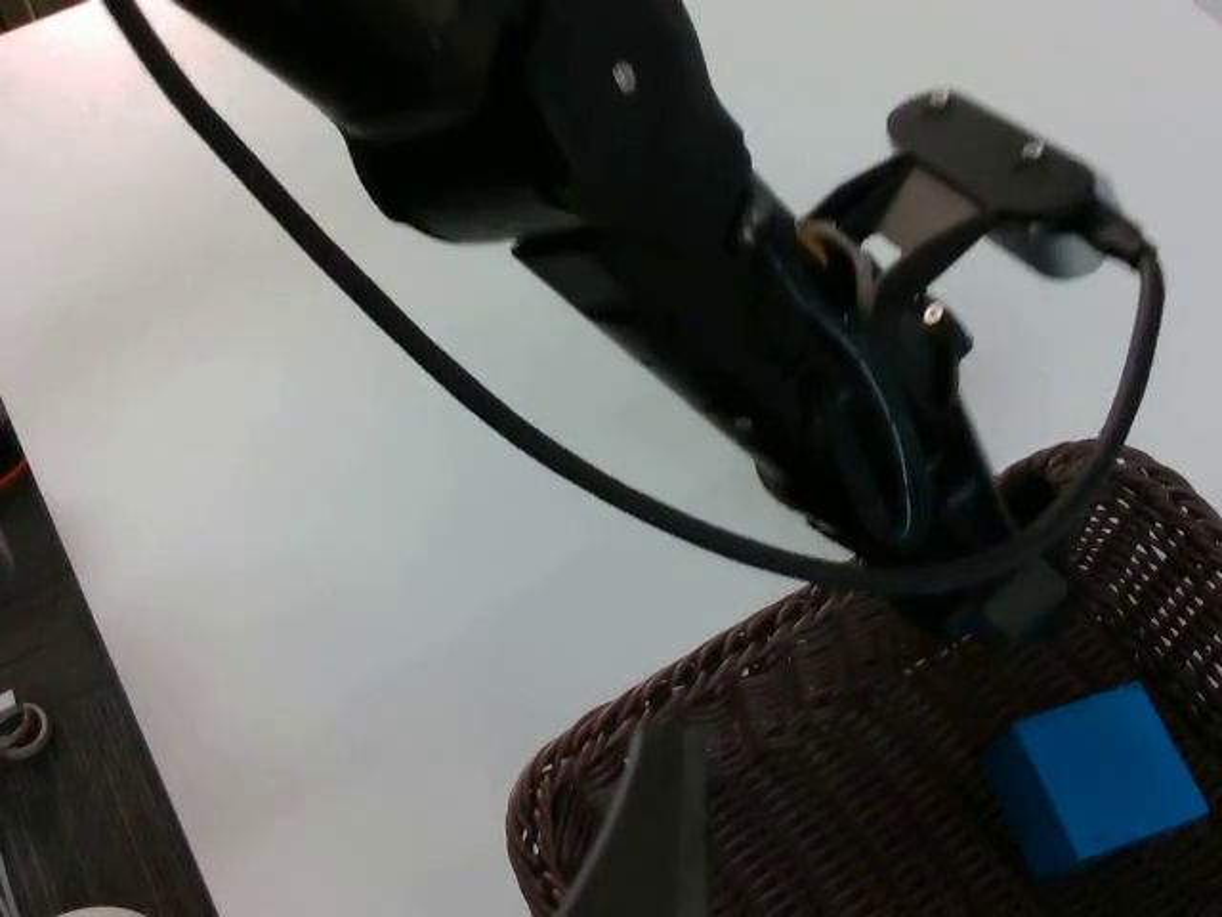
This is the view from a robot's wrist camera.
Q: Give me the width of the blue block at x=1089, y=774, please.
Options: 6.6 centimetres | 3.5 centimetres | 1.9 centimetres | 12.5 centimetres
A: 6.6 centimetres
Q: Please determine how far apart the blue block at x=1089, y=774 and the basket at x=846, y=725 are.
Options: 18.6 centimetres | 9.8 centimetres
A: 9.8 centimetres
